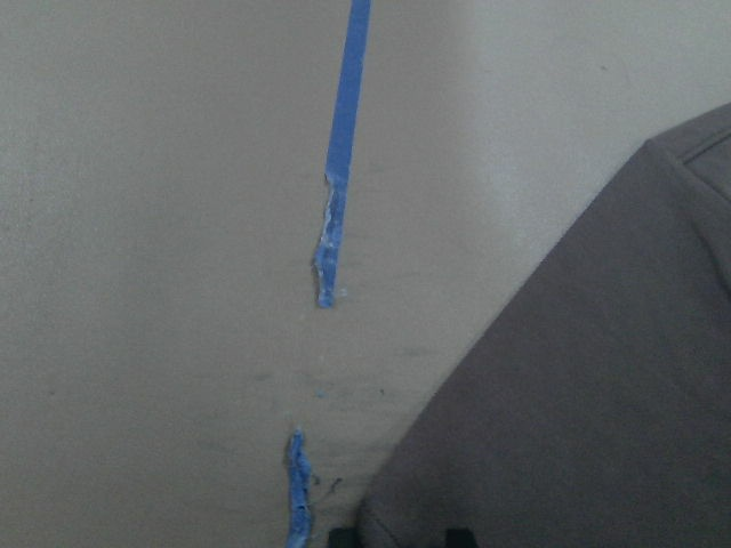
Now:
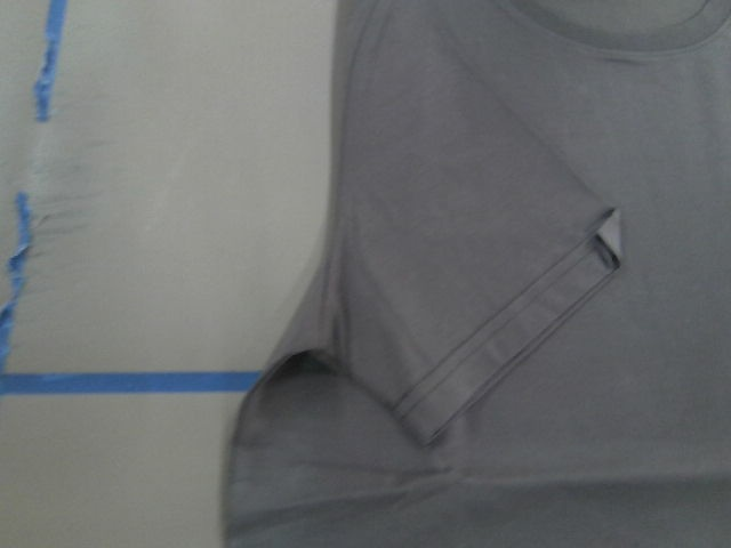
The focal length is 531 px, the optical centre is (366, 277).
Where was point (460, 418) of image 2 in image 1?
out of view
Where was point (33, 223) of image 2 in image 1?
[313, 489]
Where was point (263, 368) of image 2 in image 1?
out of view
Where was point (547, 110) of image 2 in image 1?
out of view
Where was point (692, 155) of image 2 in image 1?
out of view
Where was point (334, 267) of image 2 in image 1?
out of view
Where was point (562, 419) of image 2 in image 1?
out of view
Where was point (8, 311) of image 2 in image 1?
out of view
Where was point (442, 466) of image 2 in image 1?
out of view
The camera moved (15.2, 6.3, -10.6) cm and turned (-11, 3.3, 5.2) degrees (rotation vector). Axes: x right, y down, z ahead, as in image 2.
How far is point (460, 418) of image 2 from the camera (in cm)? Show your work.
Match in image 1: out of view, so can't triangulate
Estimated depth ≈ 26.3 cm
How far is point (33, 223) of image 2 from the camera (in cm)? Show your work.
Match in image 1: (313, 489)
Lens distortion: small
With the camera's turn undone = (313, 489) rotated by (11, -3.3, -5.2) degrees = (300, 384)
Parallax in x = 300 - 33 = 267 px
Pixels from centre = 300 - 366 = -66 px
Depth = (focal length × move right - pixels from centre × move ahead) / parallax = (531 × 15.2 - (-66) × (-10.6)) / 267 = (8071.2 - 699.6) / 267 = 7371.6 / 267 = 27.6 cm
